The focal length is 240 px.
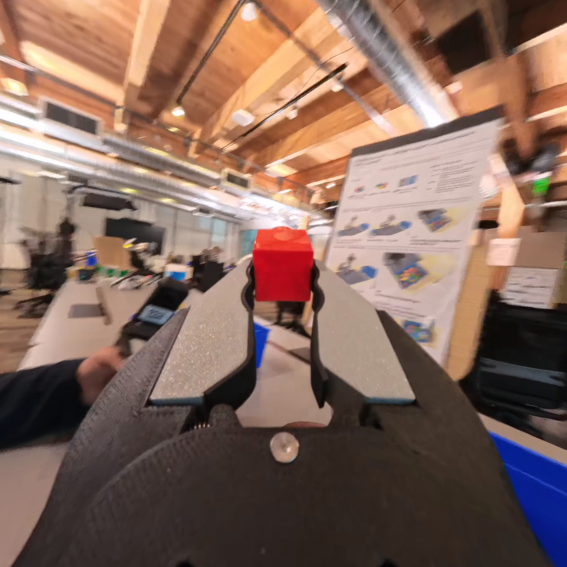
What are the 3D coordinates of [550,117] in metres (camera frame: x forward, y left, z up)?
(3.223, -3.623, 2.255)

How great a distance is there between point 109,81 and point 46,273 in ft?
9.567

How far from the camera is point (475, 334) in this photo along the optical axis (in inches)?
14.25

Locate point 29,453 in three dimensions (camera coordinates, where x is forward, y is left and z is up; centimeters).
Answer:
(29.2, 31.2, -20.9)

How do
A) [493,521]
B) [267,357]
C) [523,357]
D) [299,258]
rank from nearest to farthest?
[493,521] < [299,258] < [267,357] < [523,357]

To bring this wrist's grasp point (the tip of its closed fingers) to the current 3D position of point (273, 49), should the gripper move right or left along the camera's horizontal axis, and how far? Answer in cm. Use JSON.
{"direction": "left", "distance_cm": 12.0}

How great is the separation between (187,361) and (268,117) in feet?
14.176

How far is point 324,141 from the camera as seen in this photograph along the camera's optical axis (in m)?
3.780

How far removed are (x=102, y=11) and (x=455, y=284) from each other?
4.163 metres

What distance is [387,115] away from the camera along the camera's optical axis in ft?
11.006

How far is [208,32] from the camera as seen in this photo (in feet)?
8.563

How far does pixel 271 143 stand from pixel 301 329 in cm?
379.3

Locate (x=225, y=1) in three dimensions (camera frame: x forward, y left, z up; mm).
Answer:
(2284, 554, 2704)

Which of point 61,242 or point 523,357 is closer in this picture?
point 523,357

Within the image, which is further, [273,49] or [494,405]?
[273,49]

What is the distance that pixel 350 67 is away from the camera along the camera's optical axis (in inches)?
110.37

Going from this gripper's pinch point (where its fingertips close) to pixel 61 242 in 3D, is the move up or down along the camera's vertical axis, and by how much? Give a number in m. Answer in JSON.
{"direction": "up", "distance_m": 0.504}

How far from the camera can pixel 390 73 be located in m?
1.913

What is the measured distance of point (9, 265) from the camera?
4585mm

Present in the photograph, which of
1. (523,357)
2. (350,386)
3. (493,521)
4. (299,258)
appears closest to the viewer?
(493,521)

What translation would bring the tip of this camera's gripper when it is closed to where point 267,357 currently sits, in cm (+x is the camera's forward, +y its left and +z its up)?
(53.2, 4.4, -22.8)

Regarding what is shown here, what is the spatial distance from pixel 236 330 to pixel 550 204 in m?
7.034

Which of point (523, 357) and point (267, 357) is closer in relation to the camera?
point (267, 357)

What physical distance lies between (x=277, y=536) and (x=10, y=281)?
21.847ft

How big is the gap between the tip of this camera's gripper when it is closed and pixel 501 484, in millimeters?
126

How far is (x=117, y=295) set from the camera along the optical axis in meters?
1.320

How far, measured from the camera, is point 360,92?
3122 mm
